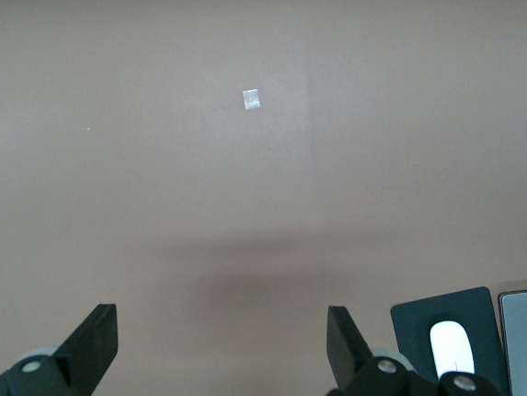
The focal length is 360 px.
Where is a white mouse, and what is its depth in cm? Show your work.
Position in the image: (450, 345)
Opposite edges: (432, 351), (470, 344)
Size in pixels = sqrt((470 - 432)^2 + (351 - 344)^2) = 39 px
Real size: about 5.7 cm
Depth = focal length * real size / size in pixels = 360 * 5.7 / 39 = 52.6 cm
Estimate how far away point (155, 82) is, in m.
0.583
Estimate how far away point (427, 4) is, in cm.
54.6
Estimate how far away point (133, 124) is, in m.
0.591
